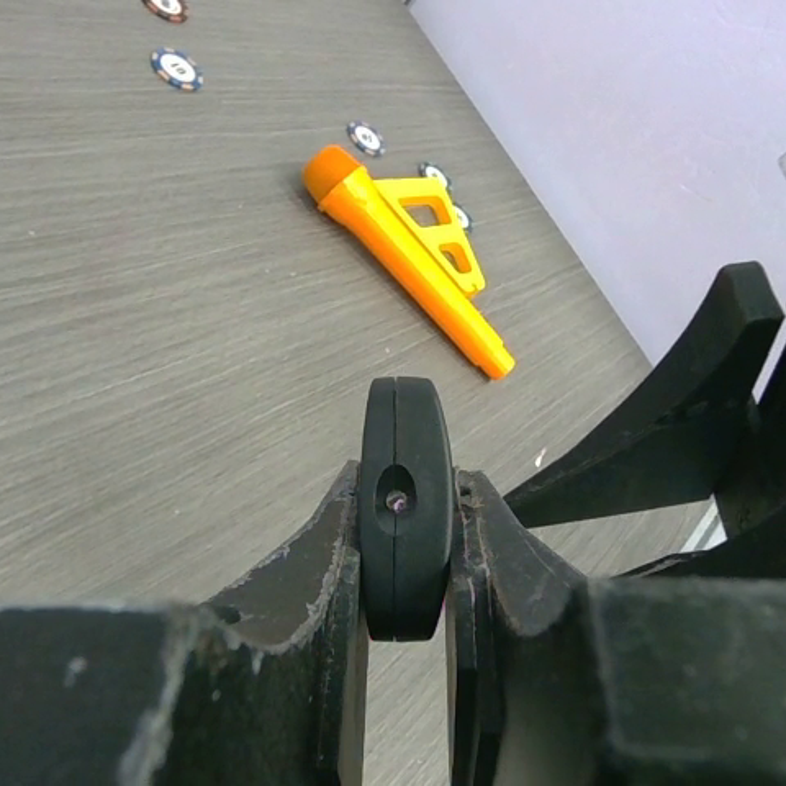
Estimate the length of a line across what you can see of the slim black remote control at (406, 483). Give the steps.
True span ≈ 3.8 cm
Opposite edges: (406, 377), (406, 641)
Apparent span = 641 − 377 = 264 px
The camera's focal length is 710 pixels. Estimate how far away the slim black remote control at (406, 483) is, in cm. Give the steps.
Distance from the camera = focal length × true span ÷ apparent span = 710 × 3.8 ÷ 264 = 10.2 cm
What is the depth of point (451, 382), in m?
0.58
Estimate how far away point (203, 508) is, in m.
0.40
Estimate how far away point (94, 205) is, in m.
0.45
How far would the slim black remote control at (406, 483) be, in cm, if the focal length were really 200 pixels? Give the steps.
Distance from the camera = focal length × true span ÷ apparent span = 200 × 3.8 ÷ 264 = 2.9 cm
